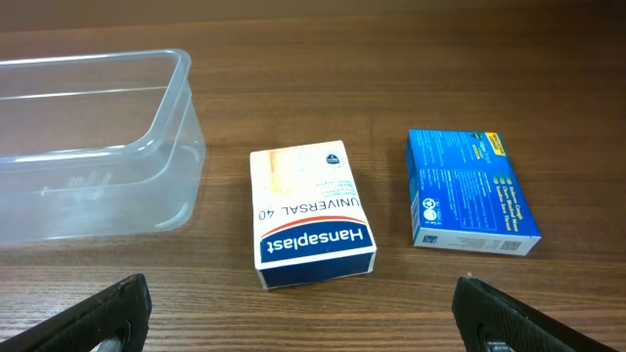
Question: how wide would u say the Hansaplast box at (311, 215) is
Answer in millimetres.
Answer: About 76 millimetres

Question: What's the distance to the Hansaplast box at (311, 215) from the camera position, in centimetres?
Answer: About 22.0 centimetres

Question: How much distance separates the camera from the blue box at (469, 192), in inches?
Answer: About 9.4 inches

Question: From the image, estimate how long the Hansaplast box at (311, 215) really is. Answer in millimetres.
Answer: About 110 millimetres

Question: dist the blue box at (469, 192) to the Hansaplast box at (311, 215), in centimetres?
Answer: About 12.3 centimetres

